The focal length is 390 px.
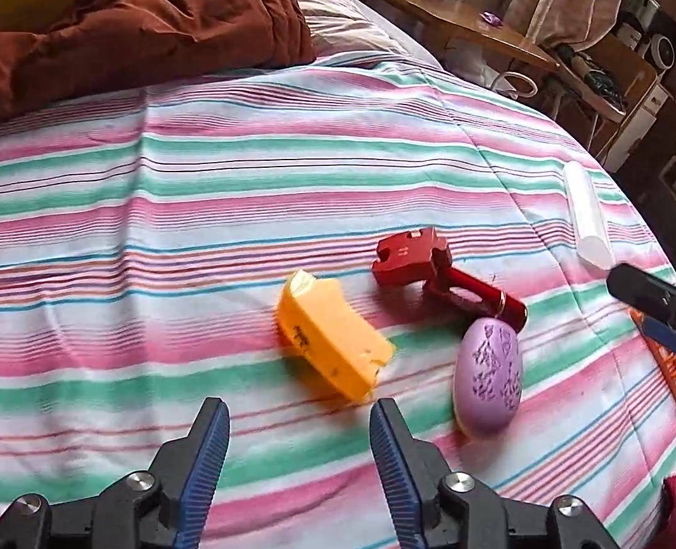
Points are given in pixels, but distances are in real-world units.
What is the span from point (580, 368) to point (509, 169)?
0.756 feet

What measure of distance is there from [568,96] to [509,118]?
129.0 centimetres

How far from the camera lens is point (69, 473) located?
0.120 meters

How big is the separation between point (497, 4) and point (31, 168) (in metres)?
1.668

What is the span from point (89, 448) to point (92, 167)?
19.3 cm

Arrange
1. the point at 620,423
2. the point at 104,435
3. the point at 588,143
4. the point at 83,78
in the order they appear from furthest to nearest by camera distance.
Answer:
1. the point at 588,143
2. the point at 83,78
3. the point at 620,423
4. the point at 104,435

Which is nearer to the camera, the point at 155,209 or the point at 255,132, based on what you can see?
the point at 155,209

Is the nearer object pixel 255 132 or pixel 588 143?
pixel 255 132

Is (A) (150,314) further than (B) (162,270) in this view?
No

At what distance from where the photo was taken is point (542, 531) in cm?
6.3

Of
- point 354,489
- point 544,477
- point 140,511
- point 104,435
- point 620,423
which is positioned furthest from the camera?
point 620,423

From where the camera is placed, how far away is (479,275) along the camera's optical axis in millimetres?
270

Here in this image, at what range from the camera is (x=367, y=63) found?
17.56 inches

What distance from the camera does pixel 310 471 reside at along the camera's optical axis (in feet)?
0.523

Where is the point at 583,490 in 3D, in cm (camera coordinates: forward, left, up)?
(18.4, -16.1, -13.1)

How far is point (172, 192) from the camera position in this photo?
234 millimetres

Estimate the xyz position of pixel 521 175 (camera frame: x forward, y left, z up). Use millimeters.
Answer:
(387, -203, 110)

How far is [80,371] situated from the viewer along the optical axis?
14.8 cm

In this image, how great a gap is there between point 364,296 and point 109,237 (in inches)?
6.14

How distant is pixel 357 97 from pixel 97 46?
0.256m

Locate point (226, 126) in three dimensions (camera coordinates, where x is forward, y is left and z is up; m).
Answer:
(0.289, 0.087, 0.121)

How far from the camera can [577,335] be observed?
26.5 centimetres

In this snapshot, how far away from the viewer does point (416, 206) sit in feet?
0.949
